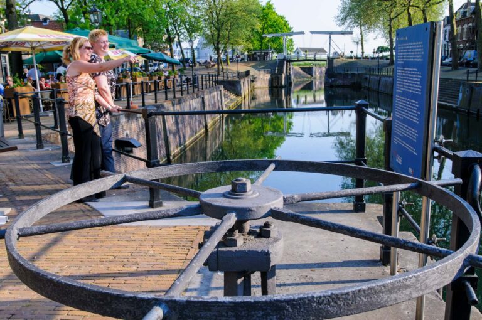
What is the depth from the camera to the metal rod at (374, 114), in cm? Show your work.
Edges: (362, 108), (385, 119)
Actual span across the view ≈ 21.2 cm
Span in the image = √((385 - 362)² + (119 - 108)²) = 25 px
Focal length ≈ 470 px
Distance from the camera = focal length × actual span / span in the image = 470 × 21.2 / 25 = 398.6 cm
